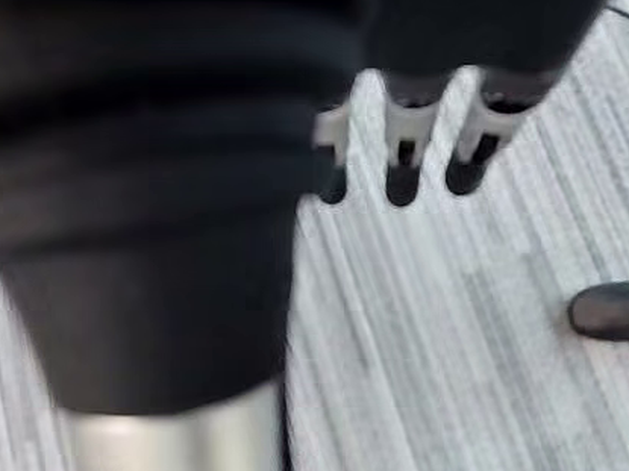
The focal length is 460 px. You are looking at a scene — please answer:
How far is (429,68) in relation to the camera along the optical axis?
8.1 centimetres

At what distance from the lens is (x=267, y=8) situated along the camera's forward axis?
49 mm

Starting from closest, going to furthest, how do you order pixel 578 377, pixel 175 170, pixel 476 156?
pixel 175 170
pixel 476 156
pixel 578 377

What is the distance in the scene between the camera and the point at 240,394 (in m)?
0.063

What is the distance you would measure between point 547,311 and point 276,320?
54.8cm

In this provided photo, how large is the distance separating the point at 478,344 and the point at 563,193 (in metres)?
0.210

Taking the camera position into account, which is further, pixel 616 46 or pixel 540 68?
pixel 616 46

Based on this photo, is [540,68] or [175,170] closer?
[175,170]

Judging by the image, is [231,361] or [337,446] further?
[337,446]

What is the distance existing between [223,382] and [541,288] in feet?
1.822

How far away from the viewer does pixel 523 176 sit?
0.576m

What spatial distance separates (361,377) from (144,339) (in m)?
0.563

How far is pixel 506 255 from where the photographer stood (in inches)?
21.96

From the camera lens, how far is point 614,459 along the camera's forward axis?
0.462 m

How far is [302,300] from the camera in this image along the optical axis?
64.3cm

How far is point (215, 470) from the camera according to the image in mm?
60

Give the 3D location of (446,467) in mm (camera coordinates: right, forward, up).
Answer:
(161, 517, -282)

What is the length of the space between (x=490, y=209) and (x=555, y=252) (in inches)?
3.67

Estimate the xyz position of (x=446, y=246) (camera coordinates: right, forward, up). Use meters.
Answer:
(0.170, 0.587, -0.014)

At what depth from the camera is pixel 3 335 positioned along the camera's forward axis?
807 millimetres

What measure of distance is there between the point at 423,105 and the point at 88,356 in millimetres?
92

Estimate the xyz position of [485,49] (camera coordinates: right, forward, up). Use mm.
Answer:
(28, 78, 29)

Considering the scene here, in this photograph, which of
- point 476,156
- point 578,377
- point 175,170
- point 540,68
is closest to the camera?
point 175,170
